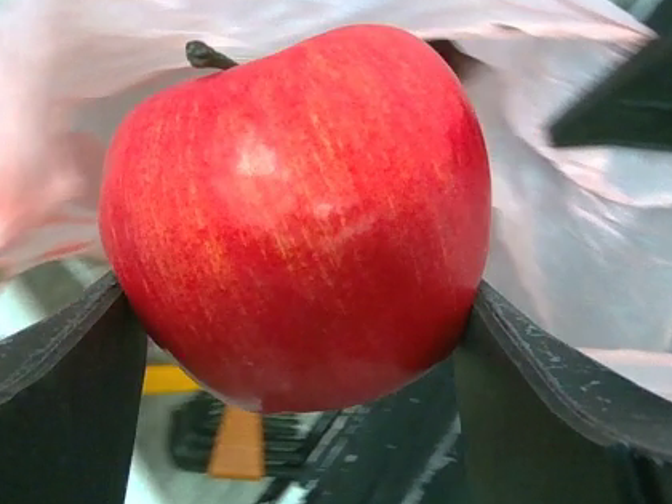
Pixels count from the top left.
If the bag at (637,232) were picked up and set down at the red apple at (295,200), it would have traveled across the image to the left.
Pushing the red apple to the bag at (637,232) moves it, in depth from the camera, farther
